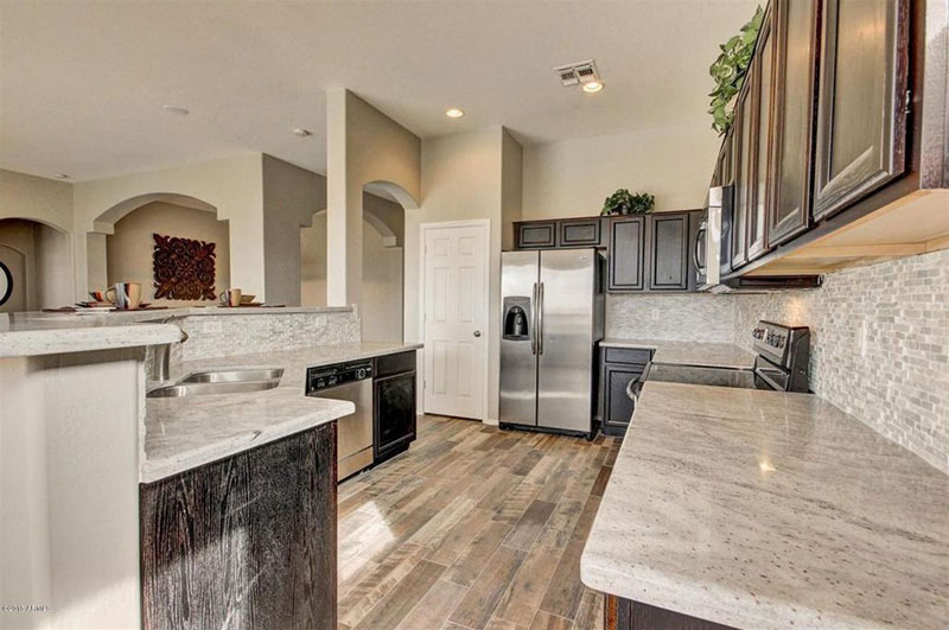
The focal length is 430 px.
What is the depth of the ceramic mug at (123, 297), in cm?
214.8
